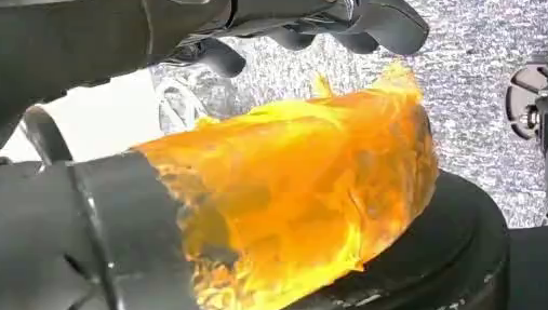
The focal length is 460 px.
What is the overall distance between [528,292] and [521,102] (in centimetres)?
44.2

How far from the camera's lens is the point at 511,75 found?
52.6 cm

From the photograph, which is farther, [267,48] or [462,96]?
[267,48]

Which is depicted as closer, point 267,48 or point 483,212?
point 483,212

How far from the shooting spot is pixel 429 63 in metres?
0.605

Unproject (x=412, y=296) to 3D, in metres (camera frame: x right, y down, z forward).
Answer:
(0.027, 0.028, 0.090)

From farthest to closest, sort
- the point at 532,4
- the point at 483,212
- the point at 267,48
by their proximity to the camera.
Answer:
the point at 267,48
the point at 532,4
the point at 483,212

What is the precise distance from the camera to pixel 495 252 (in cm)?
10.1

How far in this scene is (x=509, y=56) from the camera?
52.3 cm

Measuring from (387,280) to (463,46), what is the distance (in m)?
0.542

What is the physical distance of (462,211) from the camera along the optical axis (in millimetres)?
114

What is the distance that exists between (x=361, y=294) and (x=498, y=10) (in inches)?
20.81

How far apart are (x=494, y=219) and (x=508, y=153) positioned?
506 mm

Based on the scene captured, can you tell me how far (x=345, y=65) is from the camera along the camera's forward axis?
2.255 feet

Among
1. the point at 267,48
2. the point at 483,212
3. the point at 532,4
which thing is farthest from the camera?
the point at 267,48

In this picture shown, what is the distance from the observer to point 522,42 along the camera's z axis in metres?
0.507

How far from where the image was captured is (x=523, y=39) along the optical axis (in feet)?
1.656

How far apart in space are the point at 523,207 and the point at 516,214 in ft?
0.053

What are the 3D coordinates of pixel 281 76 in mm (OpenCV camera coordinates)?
(15, -137, 810)

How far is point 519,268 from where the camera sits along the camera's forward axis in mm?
152

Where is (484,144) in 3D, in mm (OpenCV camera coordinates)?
(272, -14, 581)

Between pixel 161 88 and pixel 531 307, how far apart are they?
3.491 ft

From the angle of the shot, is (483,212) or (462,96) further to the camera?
(462,96)
